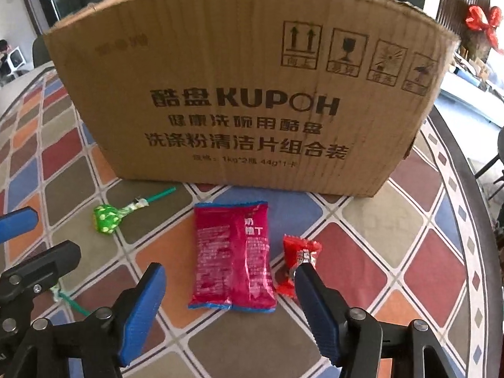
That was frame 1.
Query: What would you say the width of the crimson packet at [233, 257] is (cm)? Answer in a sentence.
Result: The width across the crimson packet at [233, 257] works out to 4.8 cm.
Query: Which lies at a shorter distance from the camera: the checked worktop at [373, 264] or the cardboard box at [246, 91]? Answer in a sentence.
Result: Comparing how far the checked worktop at [373, 264] and the cardboard box at [246, 91] are from the camera, the nearer is the cardboard box.
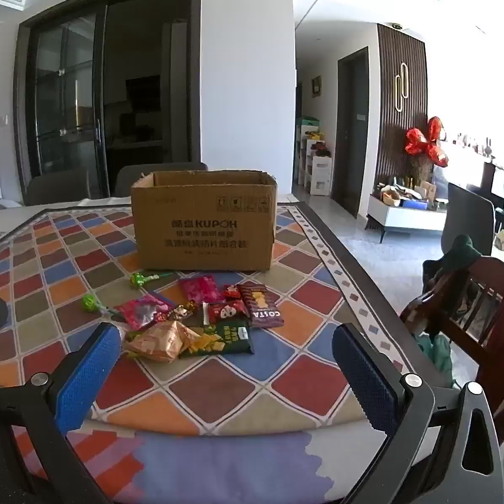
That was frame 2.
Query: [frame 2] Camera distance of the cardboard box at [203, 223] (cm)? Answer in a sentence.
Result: The camera is separated from the cardboard box at [203, 223] by 40.3 cm.
